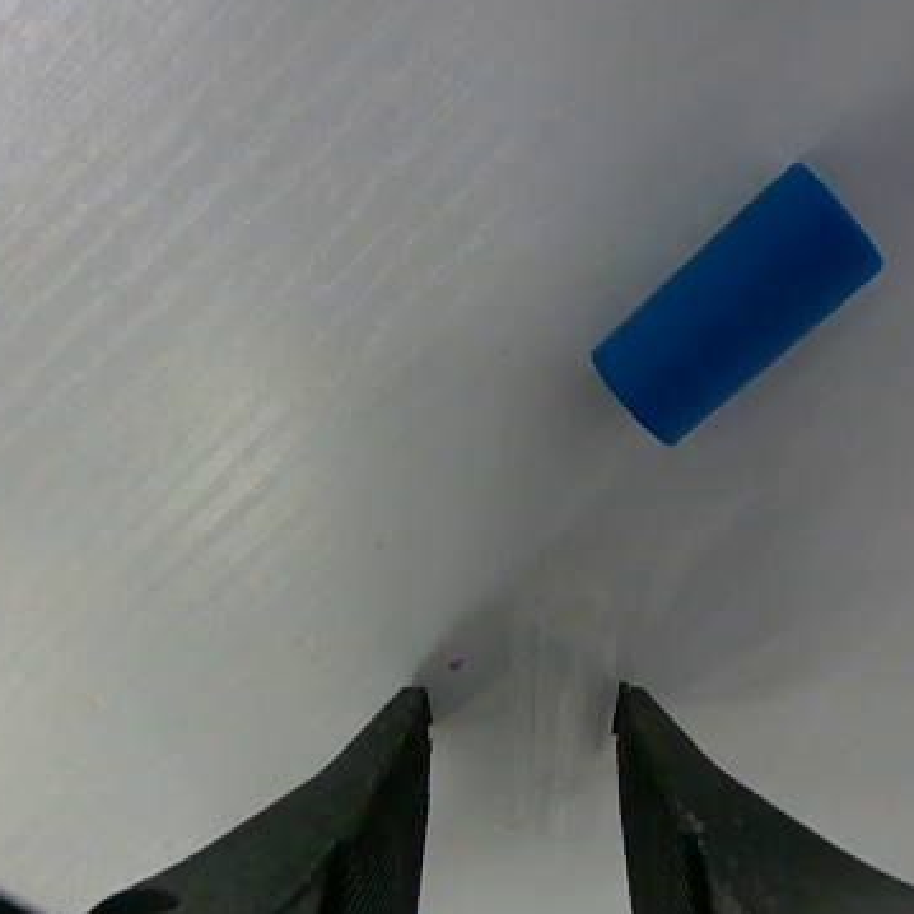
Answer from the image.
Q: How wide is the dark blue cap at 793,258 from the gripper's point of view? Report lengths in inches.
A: 0.6 in
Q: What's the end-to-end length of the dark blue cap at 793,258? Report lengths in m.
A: 0.030 m
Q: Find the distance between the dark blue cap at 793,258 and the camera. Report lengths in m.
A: 0.106 m
